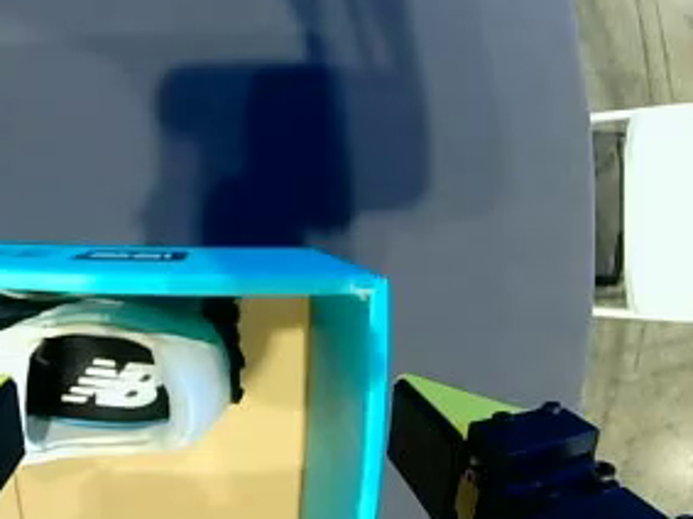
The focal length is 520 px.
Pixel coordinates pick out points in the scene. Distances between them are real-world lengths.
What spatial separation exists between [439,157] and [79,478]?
34.2 centimetres

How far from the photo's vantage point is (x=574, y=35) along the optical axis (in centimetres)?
38.2

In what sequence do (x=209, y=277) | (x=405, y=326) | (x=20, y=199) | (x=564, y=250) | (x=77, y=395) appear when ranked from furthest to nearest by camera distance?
(x=564, y=250) > (x=405, y=326) > (x=20, y=199) > (x=77, y=395) > (x=209, y=277)

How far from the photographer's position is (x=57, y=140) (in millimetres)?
294

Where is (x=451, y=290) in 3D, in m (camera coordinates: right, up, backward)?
(0.076, -0.023, -0.368)

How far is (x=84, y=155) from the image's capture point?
0.299 m

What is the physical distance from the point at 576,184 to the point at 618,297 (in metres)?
1.101

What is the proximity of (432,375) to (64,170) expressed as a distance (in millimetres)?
293

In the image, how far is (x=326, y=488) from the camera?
0.939 ft

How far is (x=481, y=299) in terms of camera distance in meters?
0.375

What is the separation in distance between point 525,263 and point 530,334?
0.182 feet

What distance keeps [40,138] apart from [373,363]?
0.842ft

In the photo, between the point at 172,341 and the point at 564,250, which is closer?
the point at 172,341

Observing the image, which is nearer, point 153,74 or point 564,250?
point 153,74

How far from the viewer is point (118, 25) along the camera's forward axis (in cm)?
29.6

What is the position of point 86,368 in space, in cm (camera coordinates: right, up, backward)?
(-14.7, -6.8, -27.2)

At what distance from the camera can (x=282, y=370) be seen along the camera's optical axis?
0.339m

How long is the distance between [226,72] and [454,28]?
17.3 centimetres

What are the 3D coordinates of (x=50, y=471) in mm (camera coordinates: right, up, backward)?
(-200, -162, -308)

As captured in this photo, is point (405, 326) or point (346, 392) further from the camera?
point (405, 326)

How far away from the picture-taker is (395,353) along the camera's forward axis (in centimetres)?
36.3

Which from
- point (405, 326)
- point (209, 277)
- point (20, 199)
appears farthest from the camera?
point (405, 326)

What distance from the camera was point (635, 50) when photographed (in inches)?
52.91
